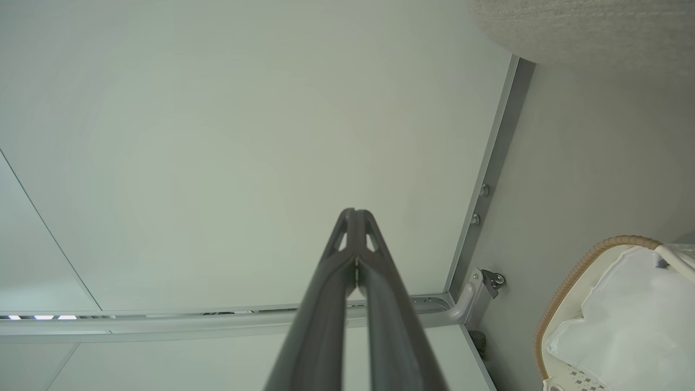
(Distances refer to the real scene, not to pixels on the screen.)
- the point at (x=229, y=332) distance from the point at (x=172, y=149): 52.5 cm
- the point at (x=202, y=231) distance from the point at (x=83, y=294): 44.0 cm
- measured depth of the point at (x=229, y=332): 75.2 cm
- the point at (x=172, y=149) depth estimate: 59.0 cm
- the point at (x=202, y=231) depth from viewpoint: 70.2 cm
